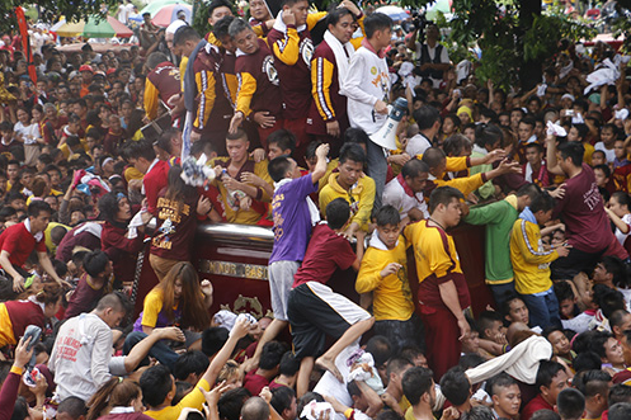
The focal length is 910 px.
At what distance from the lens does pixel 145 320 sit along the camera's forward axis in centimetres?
806

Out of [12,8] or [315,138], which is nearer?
[315,138]

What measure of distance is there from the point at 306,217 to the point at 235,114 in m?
1.47

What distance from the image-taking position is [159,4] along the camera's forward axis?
34623mm

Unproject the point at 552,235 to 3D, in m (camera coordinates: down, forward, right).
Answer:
(0.25, 9.03, 2.36)

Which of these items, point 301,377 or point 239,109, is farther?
point 239,109

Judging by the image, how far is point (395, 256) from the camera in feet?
25.3

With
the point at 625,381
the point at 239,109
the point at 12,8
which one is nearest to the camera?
the point at 625,381

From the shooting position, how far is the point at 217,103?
930cm

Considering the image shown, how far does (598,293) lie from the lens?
905cm

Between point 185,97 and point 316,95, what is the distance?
61.9 inches

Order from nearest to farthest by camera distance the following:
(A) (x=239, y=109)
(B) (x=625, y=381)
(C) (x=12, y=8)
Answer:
(B) (x=625, y=381) < (A) (x=239, y=109) < (C) (x=12, y=8)

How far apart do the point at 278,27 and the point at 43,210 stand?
11.6 ft

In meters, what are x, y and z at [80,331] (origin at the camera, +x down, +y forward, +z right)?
(0.95, 7.16, -1.84)

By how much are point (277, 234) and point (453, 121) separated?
200 inches

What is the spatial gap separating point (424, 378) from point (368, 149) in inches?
114

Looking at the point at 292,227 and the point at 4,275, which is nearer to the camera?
the point at 292,227

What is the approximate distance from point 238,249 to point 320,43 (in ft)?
7.09

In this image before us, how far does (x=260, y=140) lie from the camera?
936cm

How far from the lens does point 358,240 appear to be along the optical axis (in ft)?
26.5

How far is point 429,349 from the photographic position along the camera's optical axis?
25.9 ft

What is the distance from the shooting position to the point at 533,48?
535 inches

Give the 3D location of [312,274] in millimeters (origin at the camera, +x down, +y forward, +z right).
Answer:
(534, 7513, -21)
